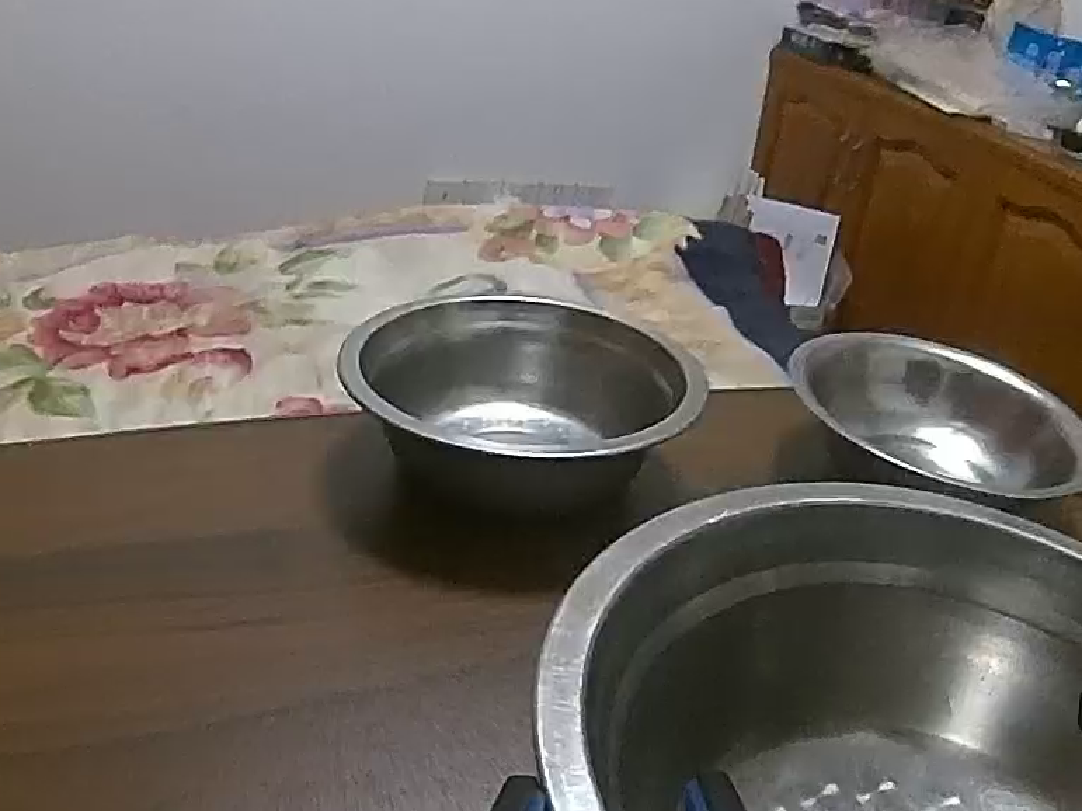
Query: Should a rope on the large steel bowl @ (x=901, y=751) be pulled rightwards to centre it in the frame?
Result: No
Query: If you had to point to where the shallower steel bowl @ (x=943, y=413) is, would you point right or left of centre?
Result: Right
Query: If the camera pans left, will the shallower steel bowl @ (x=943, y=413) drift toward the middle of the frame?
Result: No
